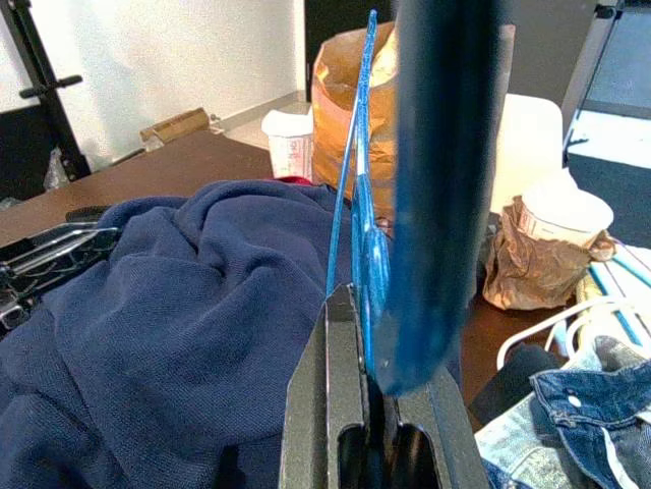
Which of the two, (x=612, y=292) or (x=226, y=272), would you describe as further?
(x=612, y=292)

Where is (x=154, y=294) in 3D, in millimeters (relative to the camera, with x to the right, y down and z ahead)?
(-86, 30, 211)

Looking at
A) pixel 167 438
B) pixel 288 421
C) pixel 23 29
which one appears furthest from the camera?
pixel 23 29

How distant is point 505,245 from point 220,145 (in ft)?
2.022

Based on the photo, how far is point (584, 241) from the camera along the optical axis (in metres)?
0.403

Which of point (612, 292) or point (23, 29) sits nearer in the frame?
point (612, 292)

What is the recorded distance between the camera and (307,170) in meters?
0.638

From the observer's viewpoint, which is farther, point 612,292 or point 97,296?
point 612,292

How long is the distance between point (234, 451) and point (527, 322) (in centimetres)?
36.3

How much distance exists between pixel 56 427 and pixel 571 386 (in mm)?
302

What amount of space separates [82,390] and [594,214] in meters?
0.446

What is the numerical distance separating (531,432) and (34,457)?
27.8cm

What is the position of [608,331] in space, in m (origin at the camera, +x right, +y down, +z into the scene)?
(0.281, 0.094, 0.404)

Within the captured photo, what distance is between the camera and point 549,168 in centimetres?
104.5

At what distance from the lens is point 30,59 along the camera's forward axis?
3.459 feet

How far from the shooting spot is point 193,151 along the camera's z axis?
0.833 m

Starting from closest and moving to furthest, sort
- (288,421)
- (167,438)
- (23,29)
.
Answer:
(288,421) → (167,438) → (23,29)

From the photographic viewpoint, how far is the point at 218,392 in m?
0.185

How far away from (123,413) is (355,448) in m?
0.152

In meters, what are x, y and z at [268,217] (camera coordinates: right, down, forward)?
(-0.039, -0.014, 0.294)

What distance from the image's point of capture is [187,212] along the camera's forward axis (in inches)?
10.91

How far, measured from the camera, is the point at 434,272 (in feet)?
0.165

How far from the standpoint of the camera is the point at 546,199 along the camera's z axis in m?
0.420
